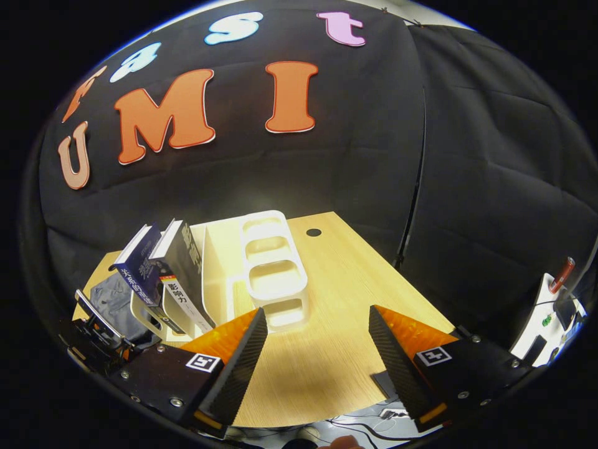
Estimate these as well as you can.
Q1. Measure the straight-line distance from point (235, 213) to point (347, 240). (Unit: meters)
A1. approximately 0.424 m

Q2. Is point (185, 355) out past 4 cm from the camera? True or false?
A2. true

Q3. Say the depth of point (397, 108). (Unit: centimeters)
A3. approximately 58.6 cm

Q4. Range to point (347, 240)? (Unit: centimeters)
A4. approximately 66.1 cm

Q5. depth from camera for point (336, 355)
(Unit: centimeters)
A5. approximately 29.6 cm

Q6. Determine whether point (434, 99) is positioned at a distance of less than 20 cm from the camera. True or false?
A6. false

